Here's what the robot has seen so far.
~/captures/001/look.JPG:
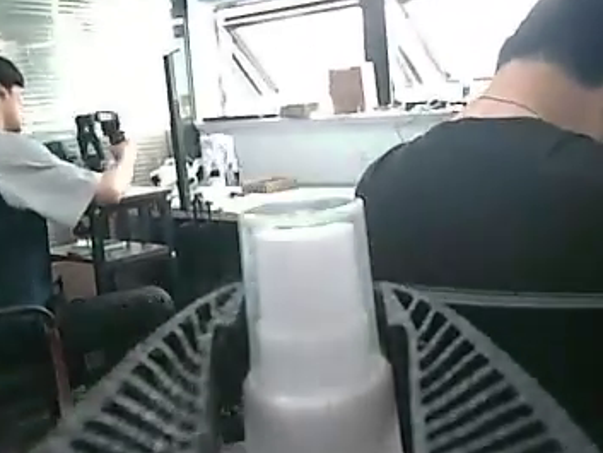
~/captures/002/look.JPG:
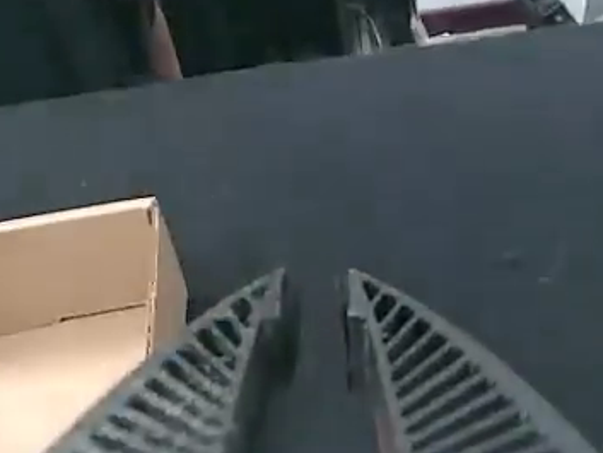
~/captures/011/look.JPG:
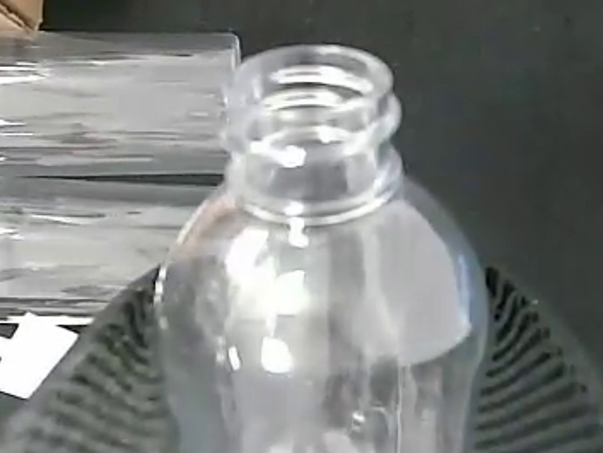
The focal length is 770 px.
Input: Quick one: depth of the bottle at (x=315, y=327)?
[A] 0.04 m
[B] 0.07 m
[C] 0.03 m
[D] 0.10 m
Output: D
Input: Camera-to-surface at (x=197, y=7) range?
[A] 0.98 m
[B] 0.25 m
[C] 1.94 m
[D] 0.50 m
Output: B
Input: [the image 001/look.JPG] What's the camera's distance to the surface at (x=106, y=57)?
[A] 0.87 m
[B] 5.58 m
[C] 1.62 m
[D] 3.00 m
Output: D
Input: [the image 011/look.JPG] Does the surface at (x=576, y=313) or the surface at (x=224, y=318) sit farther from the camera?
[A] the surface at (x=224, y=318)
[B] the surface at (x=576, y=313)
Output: B
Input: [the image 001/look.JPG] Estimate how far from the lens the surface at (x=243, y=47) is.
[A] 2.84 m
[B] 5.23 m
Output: A
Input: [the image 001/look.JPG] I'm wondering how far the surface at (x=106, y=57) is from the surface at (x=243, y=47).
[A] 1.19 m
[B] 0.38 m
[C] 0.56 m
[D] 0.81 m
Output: C
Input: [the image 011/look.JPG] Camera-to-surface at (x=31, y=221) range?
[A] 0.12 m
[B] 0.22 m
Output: B
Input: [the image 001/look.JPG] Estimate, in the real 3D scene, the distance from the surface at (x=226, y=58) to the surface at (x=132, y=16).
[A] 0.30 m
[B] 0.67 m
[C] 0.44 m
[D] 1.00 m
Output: C
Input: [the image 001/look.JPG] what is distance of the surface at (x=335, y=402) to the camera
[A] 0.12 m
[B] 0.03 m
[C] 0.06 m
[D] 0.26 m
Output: A
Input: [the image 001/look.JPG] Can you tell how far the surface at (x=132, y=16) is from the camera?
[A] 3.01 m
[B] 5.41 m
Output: A
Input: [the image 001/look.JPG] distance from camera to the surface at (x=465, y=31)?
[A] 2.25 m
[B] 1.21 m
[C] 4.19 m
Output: A
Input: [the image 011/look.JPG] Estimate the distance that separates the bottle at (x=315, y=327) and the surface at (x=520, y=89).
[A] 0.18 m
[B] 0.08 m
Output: A
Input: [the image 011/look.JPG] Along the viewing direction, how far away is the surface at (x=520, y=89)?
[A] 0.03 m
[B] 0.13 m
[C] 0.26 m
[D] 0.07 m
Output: C
